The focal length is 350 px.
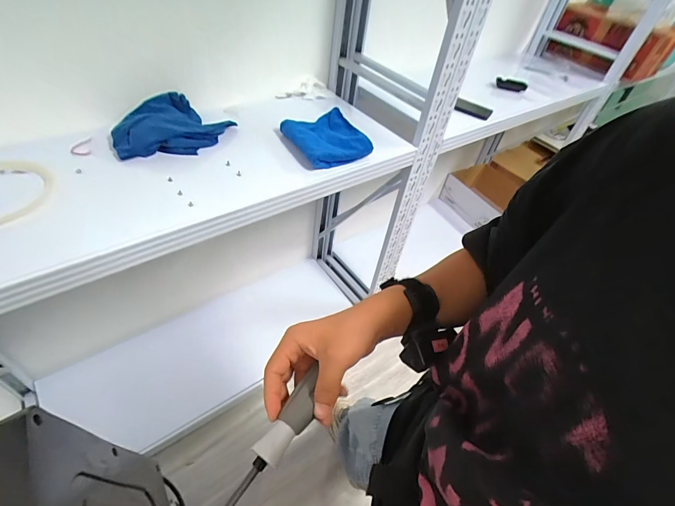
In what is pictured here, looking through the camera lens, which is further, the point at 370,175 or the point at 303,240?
the point at 303,240

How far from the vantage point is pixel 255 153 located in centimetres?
80.4

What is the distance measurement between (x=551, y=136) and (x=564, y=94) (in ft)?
3.304

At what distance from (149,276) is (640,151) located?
52.45 inches

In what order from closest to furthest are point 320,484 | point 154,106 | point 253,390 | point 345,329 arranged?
point 345,329, point 154,106, point 320,484, point 253,390

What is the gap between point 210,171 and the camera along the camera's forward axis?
0.763 meters

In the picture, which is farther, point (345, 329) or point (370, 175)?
point (370, 175)

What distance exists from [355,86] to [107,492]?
1.130 meters

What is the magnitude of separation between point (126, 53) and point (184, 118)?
21.87 inches

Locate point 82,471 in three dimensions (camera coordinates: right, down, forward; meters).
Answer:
(-0.245, 0.210, 0.338)

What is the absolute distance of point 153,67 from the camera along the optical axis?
1127 mm

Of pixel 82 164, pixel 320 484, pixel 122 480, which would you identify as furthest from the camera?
pixel 320 484

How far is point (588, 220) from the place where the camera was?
9.18 inches

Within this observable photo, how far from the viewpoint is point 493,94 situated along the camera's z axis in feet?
3.985

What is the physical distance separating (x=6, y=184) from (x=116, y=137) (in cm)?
20.7

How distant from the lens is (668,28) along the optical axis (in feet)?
4.736

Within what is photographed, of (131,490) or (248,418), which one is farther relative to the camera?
(248,418)

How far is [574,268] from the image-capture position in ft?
0.768

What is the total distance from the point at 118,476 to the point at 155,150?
0.602m

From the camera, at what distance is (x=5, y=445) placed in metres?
0.279

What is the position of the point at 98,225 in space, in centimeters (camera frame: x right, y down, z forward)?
(-48.3, -5.6, 70.8)

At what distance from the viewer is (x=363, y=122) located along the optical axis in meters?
1.143

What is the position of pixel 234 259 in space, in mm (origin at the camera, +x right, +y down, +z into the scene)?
(-411, 27, 1396)
